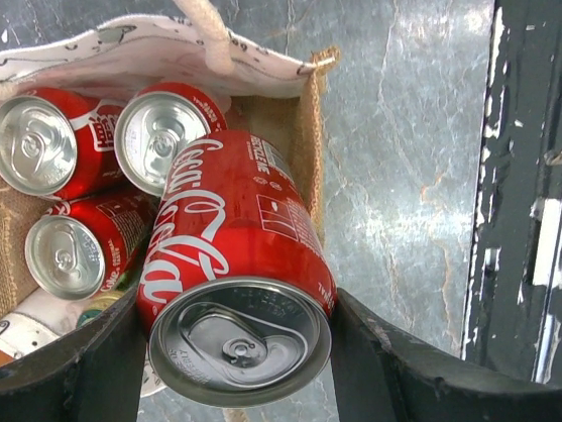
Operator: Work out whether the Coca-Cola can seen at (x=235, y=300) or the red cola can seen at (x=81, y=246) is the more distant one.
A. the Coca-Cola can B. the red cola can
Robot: B
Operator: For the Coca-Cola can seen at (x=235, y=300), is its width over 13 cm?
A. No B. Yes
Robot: A
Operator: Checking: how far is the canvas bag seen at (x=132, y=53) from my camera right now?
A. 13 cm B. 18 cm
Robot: B
